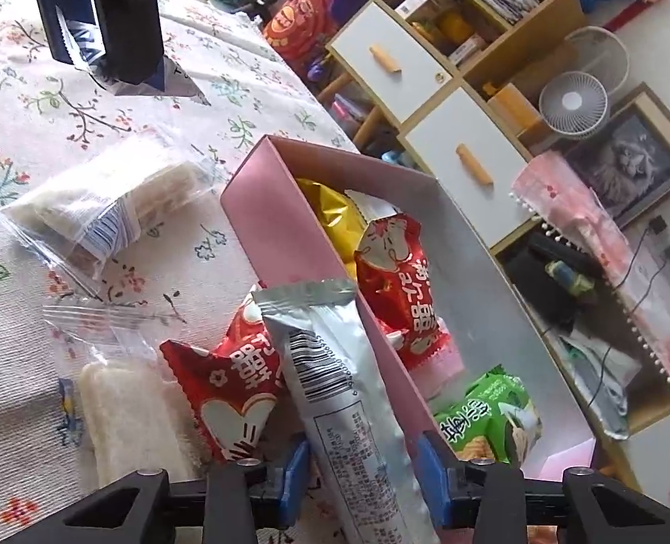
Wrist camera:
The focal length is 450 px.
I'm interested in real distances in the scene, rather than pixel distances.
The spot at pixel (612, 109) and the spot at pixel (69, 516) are 130.7 cm apart.
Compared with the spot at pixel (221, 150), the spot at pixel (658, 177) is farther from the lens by 67.8 cm.
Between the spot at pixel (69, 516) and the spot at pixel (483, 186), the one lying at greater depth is the spot at pixel (483, 186).
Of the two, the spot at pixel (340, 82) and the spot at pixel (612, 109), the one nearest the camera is the spot at pixel (612, 109).
